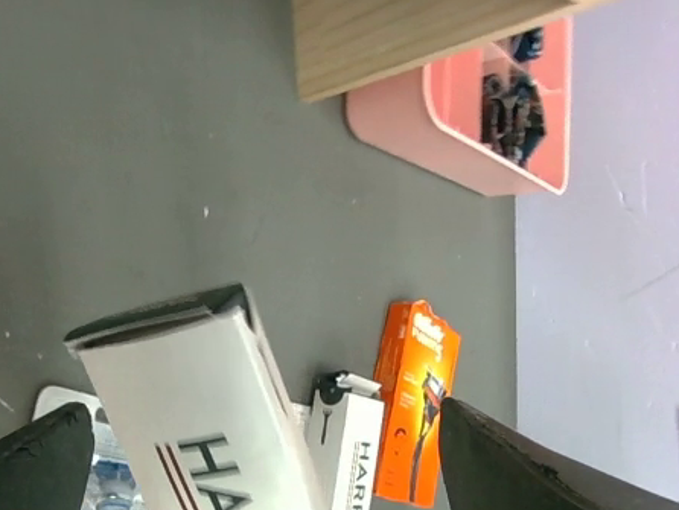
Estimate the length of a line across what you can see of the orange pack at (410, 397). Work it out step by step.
Actual size: about 18.4 cm
Edge pixels: (395, 499), (425, 302)
Size in pixels = sqrt((425 - 395)^2 + (499 - 302)^2) = 199 px
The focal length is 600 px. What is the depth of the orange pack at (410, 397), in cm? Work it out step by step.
Distance = focal length * actual size / size in pixels = 600 * 18.4 / 199 = 55.5 cm
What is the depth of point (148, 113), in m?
0.366
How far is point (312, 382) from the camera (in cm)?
48.0
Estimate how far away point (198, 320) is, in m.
0.167
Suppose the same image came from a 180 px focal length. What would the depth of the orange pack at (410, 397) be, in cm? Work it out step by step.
Distance = focal length * actual size / size in pixels = 180 * 18.4 / 199 = 16.6 cm
